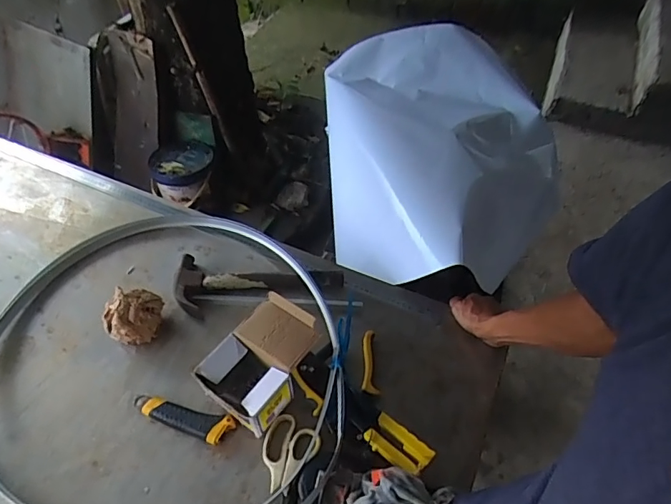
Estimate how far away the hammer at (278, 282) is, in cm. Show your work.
Opposite edges: (178, 268), (342, 287)
Physical span across the view: about 28.5 cm
Span in pixels = sqrt((342 - 178)^2 + (287 - 268)^2) = 165 px
Focal length: about 480 px
Distance from the camera = focal length * physical span / span in pixels = 480 * 28.5 / 165 = 82.9 cm
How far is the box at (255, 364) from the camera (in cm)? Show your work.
Opposite edges: (308, 312), (223, 409)
Physical span across the view: about 19.0 cm
Span in pixels = sqrt((308 - 223)^2 + (409 - 312)^2) = 129 px
Distance from the camera = focal length * physical span / span in pixels = 480 * 19.0 / 129 = 70.7 cm
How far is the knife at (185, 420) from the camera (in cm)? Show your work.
Opposite edges: (133, 403), (235, 428)
Physical span across the view: about 15.2 cm
Span in pixels = sqrt((235 - 133)^2 + (428 - 403)^2) = 105 px
Distance from the camera = focal length * physical span / span in pixels = 480 * 15.2 / 105 = 69.5 cm
